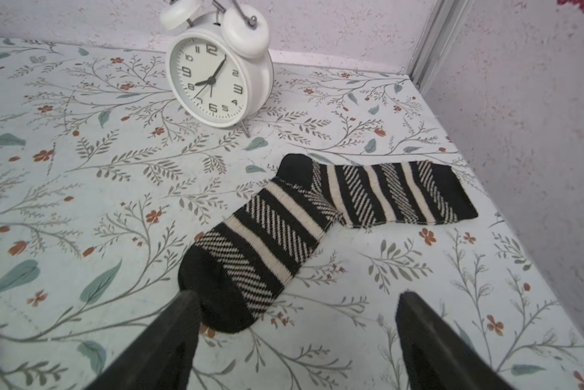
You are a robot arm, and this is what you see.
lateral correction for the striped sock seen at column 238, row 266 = Left.
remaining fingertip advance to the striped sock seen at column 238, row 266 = 3.6 inches.
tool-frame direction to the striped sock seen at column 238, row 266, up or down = Down.
